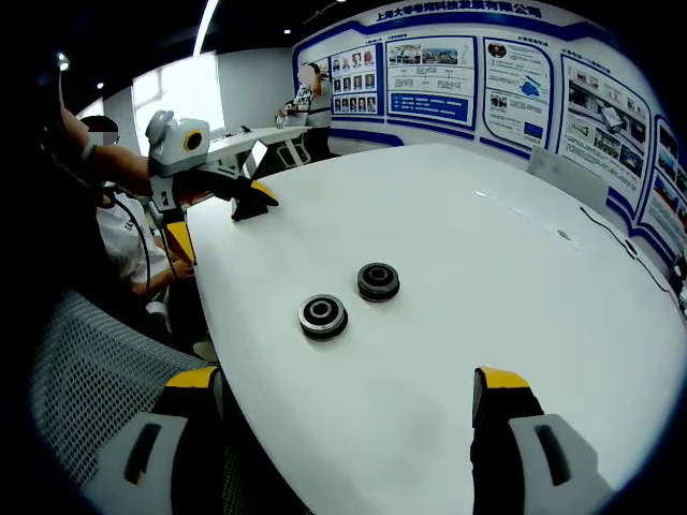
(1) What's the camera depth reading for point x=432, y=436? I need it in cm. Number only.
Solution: 12
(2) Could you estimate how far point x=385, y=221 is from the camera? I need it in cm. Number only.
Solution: 35
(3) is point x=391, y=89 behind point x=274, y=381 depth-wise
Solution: yes
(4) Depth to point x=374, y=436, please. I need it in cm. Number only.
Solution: 13
